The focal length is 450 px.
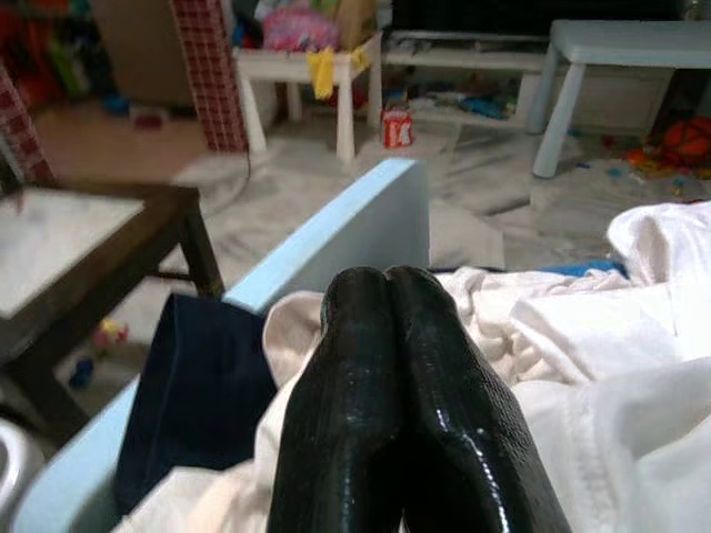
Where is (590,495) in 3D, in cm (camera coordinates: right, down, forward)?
(6.5, 6.4, 12.6)

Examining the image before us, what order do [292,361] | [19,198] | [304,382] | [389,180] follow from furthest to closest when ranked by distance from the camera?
[19,198]
[389,180]
[292,361]
[304,382]

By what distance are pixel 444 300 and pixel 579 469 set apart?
8.8 cm

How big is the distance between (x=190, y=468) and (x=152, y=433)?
0.070 feet

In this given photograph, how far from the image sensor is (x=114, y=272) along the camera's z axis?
0.645 metres

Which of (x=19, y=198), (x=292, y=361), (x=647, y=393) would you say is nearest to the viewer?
(x=647, y=393)

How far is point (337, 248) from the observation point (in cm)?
30.5

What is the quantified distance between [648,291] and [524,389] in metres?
0.090

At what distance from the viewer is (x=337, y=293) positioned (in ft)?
0.273

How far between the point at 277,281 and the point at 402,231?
171mm

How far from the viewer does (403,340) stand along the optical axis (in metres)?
0.069

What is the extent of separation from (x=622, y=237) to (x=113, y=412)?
0.315 meters

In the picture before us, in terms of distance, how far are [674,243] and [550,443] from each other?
14.8 cm

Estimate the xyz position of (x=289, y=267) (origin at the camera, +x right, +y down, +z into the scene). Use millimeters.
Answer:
(-42, 0, 272)

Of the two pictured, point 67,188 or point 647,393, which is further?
point 67,188

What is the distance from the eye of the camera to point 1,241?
71.1 cm

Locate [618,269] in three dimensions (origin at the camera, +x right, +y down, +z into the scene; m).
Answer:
(0.169, 0.001, 0.292)

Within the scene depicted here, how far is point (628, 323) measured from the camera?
0.191 meters

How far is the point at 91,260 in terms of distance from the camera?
656 mm

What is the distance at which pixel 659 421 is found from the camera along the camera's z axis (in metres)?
0.138

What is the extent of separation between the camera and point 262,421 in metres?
0.176

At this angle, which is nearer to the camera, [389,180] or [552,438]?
[552,438]

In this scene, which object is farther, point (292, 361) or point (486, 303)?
point (486, 303)
